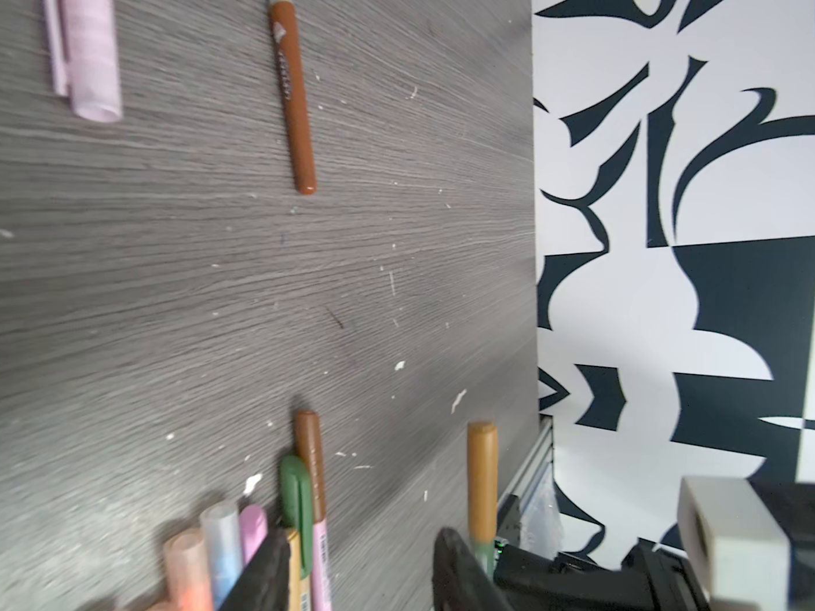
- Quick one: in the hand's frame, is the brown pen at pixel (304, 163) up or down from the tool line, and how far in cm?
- Up 7.1 cm
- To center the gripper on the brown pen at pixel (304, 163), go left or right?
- Left
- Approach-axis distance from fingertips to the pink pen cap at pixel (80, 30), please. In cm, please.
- 8.5 cm
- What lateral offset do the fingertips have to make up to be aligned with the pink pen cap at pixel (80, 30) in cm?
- Left 8.4 cm
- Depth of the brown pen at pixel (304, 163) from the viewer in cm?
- 19.7 cm
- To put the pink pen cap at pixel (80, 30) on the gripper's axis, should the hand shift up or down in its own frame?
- Up
